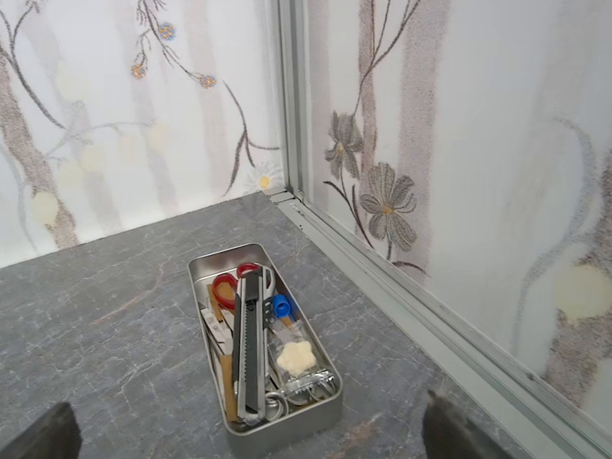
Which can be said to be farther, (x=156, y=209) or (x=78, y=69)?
(x=156, y=209)

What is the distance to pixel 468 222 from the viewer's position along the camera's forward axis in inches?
14.52

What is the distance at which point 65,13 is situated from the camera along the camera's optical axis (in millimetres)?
394

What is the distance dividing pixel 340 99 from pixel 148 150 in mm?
290

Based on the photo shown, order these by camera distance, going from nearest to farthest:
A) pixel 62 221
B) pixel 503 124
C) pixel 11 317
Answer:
pixel 503 124 → pixel 11 317 → pixel 62 221

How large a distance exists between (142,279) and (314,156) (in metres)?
0.327

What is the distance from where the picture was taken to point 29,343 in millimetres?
315

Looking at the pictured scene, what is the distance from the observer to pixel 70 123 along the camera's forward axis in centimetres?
43.8

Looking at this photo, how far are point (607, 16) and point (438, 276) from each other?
0.812ft

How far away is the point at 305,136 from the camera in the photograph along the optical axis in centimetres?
58.3

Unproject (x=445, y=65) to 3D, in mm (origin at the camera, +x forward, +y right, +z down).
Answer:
(340, 121, -139)

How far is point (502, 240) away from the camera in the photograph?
0.345 meters

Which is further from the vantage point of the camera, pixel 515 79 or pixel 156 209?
pixel 156 209

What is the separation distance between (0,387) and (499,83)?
486 mm

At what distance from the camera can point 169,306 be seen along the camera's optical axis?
1.179 feet

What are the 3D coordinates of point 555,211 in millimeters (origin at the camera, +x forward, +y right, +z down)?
(302, 184, -13)

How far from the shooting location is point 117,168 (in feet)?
1.607

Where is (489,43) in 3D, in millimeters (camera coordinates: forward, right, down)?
(304, 141, -139)

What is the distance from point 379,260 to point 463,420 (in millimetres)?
405

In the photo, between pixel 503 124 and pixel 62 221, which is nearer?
pixel 503 124

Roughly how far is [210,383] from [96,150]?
0.368m

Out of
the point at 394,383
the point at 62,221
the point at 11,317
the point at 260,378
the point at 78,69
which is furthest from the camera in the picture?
the point at 62,221

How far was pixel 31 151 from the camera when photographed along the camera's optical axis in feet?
1.392
